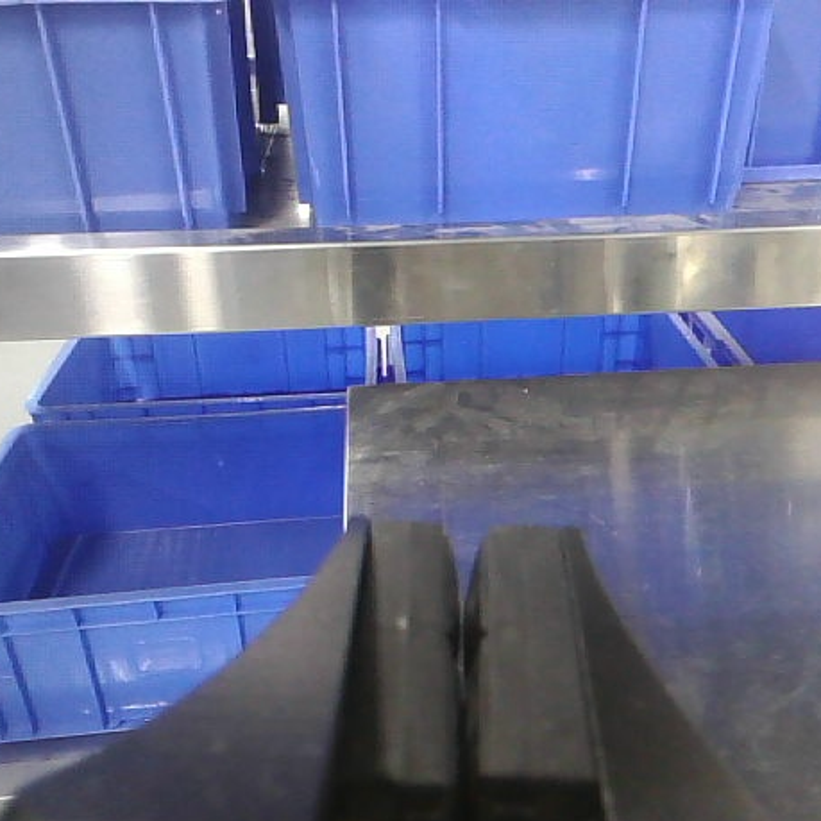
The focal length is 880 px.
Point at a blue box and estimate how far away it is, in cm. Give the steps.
Pixel: (446, 111)
Edges: (290, 112), (752, 112)
Apparent size = 752 − 290 = 462 px
True size ≈ 31.9 cm
Depth = focal length × true size / apparent size = 880 × 31.9 / 462 = 60.8 cm
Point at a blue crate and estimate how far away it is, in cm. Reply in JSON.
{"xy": [115, 558], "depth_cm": 112.5}
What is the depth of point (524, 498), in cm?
49.9
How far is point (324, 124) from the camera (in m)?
0.60
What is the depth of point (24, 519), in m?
1.05
